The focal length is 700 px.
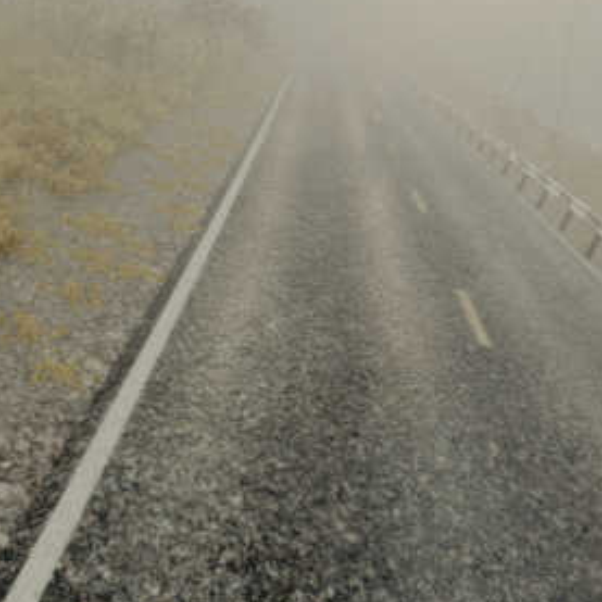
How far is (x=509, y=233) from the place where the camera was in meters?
15.7

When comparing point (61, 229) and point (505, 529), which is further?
point (61, 229)

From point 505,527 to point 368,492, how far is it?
1096 millimetres

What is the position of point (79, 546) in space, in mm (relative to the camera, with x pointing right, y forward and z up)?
(-1344, 4229, -1441)

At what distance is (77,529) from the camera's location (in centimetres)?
433

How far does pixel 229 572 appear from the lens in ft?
14.8

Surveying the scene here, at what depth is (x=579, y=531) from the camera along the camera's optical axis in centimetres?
642

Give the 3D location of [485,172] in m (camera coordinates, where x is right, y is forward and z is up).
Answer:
(5.50, 22.76, 4.15)

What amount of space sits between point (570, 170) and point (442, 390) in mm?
22533

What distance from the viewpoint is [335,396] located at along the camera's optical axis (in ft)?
22.4

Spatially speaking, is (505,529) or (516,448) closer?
(505,529)

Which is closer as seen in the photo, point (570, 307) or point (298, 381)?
point (298, 381)

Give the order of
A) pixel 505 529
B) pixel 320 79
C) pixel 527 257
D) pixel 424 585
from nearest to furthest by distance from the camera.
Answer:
pixel 424 585
pixel 505 529
pixel 527 257
pixel 320 79

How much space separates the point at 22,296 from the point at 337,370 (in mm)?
3227

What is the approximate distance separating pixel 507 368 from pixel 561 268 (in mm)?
6391

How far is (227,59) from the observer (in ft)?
81.8

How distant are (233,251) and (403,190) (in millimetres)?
7501

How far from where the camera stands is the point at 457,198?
17090mm

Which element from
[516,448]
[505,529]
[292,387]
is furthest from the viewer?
[516,448]

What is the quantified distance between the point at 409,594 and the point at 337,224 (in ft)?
24.8

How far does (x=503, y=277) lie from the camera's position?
12.4 meters

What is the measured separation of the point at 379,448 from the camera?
6330 mm

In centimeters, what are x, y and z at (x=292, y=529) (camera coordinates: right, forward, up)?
(-11, 507, -149)
